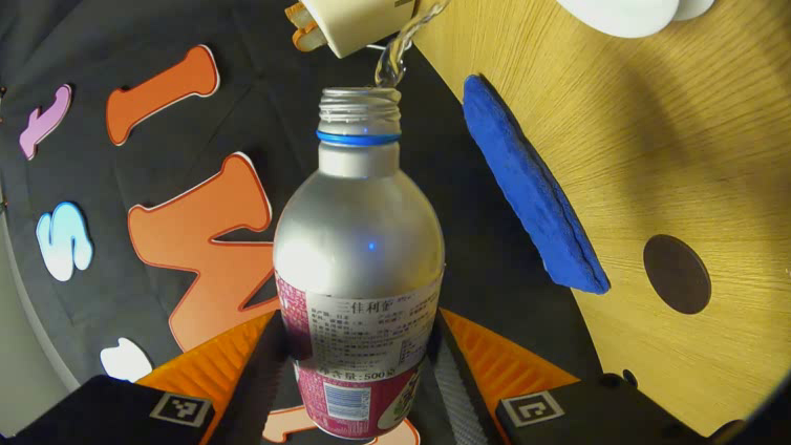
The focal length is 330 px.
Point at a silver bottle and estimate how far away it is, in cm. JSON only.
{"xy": [358, 246], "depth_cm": 9.5}
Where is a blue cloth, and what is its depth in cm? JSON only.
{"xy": [535, 195], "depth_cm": 38.7}
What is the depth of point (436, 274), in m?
0.107
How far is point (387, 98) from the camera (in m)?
0.099
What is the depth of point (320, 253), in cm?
9.6
